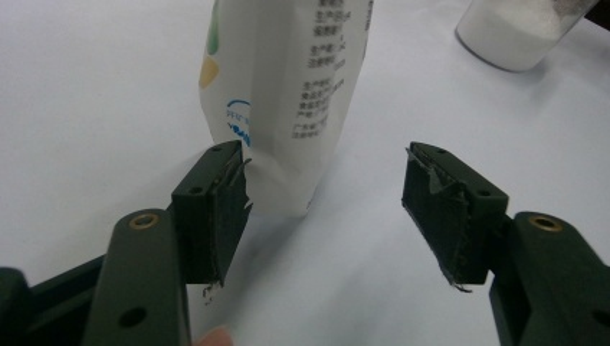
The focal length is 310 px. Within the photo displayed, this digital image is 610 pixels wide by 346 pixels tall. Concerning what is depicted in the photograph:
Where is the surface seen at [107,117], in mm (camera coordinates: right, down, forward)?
(-92, -26, 144)

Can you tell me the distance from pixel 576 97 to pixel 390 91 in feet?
0.656

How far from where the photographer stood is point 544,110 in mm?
252

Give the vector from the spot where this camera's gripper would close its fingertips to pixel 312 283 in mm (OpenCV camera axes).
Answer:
(-2, 47, 14)

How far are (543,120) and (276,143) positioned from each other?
242 mm

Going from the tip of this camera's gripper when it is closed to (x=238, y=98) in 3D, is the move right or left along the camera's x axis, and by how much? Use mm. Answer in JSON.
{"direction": "left", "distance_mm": 25}

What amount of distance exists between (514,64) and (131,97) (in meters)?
0.296

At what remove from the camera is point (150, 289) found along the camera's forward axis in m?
0.054

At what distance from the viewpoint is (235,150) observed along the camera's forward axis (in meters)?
0.091

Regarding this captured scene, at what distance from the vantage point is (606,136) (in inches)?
9.95

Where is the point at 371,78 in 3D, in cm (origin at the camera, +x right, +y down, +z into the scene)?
(4.6, -6.5, 21.6)

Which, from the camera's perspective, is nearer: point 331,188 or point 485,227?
point 485,227

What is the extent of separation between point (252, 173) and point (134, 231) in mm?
39

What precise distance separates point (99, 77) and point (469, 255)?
0.179 meters

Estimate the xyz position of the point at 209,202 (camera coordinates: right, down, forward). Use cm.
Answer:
(-2.2, 0.7, 7.1)

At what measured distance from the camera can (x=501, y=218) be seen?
0.240 ft

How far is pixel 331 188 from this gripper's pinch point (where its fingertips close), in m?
0.046

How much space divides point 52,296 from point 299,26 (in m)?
0.079

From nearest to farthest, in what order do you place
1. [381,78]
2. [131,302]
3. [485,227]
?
[131,302] → [485,227] → [381,78]

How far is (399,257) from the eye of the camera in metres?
0.138

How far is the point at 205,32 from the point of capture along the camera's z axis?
20.1cm

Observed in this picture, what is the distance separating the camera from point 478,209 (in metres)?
0.072

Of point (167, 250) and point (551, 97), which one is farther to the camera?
point (551, 97)

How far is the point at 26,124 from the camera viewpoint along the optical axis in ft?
0.431

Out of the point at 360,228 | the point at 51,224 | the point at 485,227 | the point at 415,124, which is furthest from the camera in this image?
the point at 415,124

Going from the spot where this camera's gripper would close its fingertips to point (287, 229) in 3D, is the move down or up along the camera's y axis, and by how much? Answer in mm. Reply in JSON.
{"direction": "down", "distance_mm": 29}

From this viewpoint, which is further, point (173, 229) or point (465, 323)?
point (465, 323)
